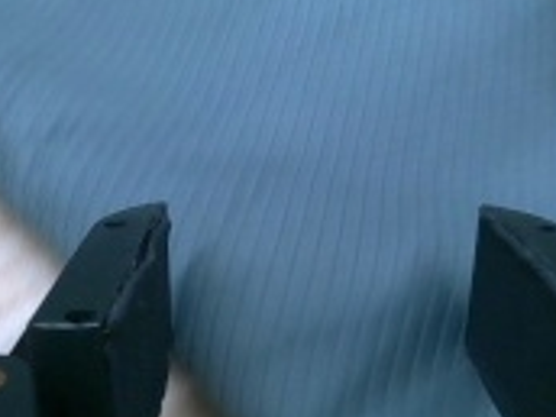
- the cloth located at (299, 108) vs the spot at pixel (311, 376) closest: The spot at pixel (311, 376).
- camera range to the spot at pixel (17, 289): 12.4 cm.
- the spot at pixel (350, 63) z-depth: 14.8 cm.
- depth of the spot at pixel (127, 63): 14.5 cm.
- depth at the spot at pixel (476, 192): 11.3 cm.
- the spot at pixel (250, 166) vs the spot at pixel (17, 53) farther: The spot at pixel (17, 53).
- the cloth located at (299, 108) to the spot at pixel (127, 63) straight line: 3.9 cm.
